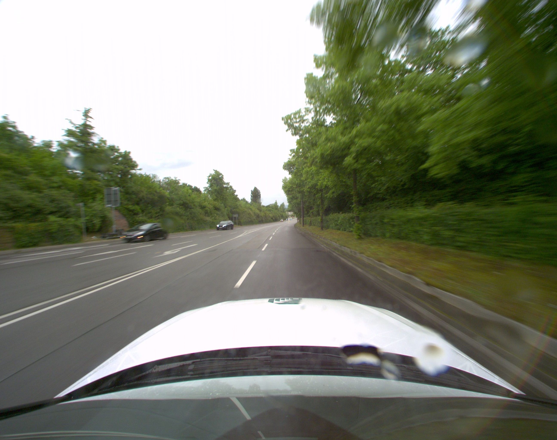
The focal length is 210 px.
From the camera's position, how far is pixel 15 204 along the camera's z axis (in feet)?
38.4

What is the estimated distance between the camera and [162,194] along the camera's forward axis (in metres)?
26.5

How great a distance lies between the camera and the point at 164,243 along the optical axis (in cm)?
1582

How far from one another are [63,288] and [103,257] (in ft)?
17.2

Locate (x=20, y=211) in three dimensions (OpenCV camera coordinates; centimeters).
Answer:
(-1515, -42, 1204)

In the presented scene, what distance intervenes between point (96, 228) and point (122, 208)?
5446 mm

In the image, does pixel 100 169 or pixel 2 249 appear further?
pixel 100 169

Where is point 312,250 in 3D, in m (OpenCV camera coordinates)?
(1.51, 1.58, 10.35)

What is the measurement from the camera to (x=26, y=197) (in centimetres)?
1226

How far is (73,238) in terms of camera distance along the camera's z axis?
14383mm

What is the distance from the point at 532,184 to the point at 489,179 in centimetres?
198

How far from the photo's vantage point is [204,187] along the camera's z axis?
161ft

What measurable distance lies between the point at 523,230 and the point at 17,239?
2060 centimetres

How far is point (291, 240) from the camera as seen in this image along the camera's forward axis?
53.4 ft

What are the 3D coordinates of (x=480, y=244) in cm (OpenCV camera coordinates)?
(450, 58, 473)

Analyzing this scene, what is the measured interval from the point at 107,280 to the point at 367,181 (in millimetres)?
18352

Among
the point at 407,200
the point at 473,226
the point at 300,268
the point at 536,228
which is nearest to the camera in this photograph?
the point at 536,228

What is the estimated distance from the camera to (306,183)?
64.3ft

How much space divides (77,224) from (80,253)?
5.85 m

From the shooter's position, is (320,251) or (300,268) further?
(320,251)

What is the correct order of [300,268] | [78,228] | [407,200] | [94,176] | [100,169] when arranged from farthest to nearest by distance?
[100,169] > [94,176] > [78,228] > [407,200] > [300,268]

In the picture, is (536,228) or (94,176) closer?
(536,228)

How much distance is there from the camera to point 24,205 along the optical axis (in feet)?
41.5
